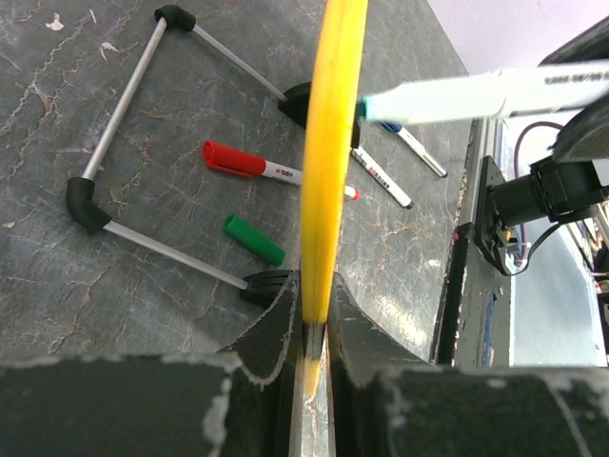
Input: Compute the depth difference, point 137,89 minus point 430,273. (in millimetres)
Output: Just about -176mm.
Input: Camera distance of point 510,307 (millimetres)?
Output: Point 510,307 sits about 526mm away.
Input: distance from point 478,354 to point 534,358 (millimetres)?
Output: Around 174mm, point to point.
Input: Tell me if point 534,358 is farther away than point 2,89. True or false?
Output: True
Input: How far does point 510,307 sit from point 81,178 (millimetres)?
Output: That's roughly 516mm.
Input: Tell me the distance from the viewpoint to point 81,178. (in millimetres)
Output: The depth is 190mm.
